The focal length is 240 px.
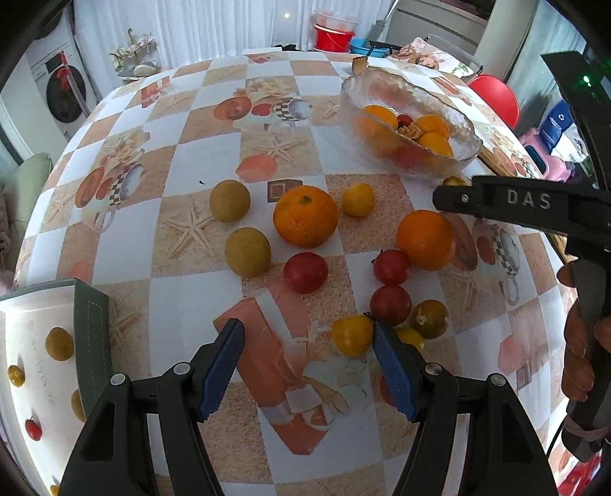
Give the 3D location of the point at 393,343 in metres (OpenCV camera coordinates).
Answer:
(0.037, 0.035, 0.091)

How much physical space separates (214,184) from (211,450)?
176 mm

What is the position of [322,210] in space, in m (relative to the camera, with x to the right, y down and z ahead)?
(0.008, -0.027, 0.123)

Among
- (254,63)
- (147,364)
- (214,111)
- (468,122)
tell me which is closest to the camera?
(147,364)

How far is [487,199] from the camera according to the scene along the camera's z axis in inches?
3.16

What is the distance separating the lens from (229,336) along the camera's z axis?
97 millimetres

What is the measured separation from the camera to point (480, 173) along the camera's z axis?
0.193 metres

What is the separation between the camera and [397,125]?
0.166 m

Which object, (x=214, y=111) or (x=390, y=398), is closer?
(x=390, y=398)

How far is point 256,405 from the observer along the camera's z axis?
0.347 feet

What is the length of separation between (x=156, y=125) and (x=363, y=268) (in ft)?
0.851

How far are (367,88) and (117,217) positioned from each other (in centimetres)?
25.0

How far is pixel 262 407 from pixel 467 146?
247 mm

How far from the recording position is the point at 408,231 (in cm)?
12.4

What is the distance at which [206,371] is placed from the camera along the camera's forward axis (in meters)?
0.072

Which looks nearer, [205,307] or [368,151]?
[205,307]

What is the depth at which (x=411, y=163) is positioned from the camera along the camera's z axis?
5.82 inches
